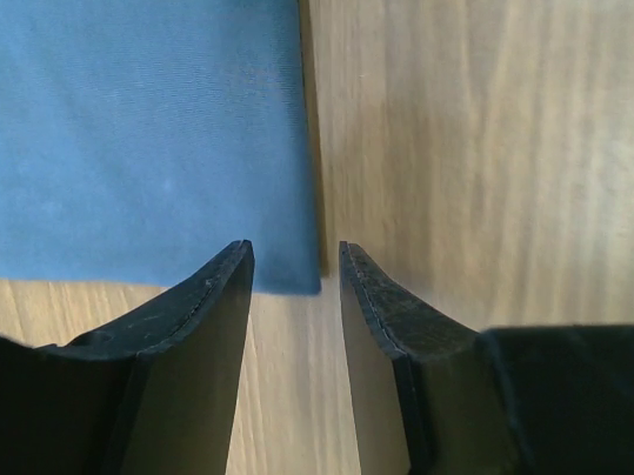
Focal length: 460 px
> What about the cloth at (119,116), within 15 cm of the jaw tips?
yep
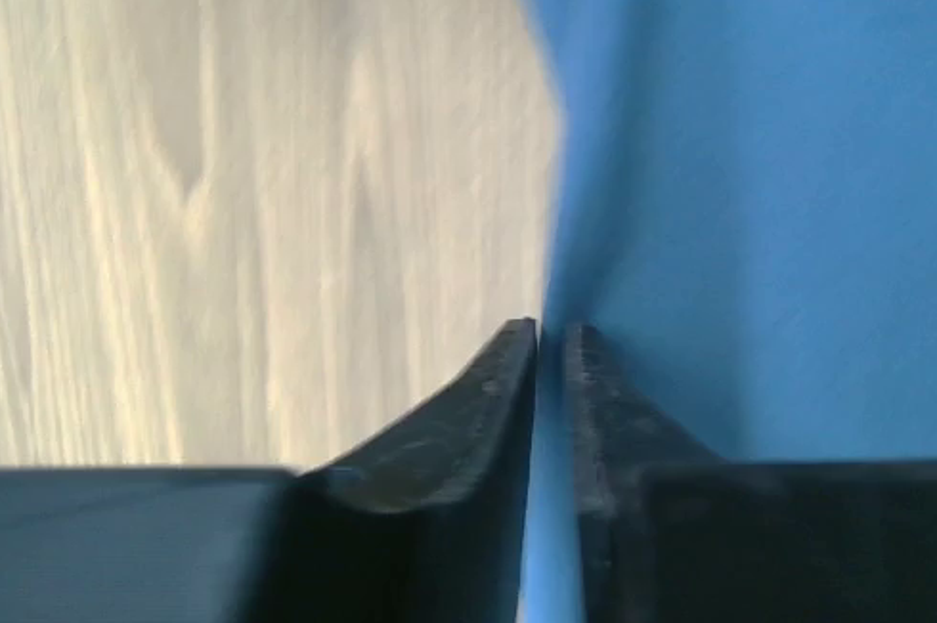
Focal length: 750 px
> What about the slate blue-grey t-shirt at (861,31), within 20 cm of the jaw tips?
yep
